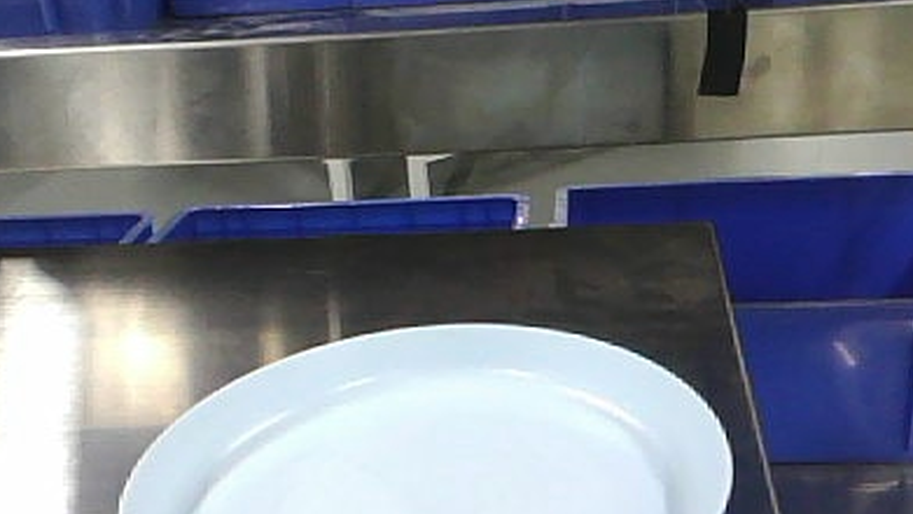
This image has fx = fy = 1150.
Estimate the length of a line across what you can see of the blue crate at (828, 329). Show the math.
Real size ~ 29.5 cm
Edge pixels: (828, 178), (828, 461)
Size in pixels = 461 - 178 = 283 px
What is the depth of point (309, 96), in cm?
55.4
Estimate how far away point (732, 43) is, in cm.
52.0
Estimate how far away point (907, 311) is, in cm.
103.5
